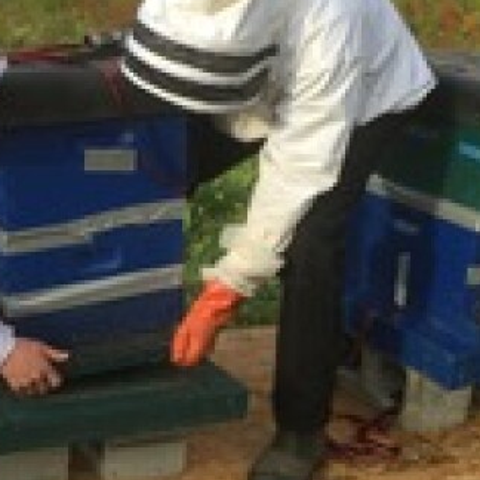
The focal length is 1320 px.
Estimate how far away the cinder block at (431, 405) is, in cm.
398.2
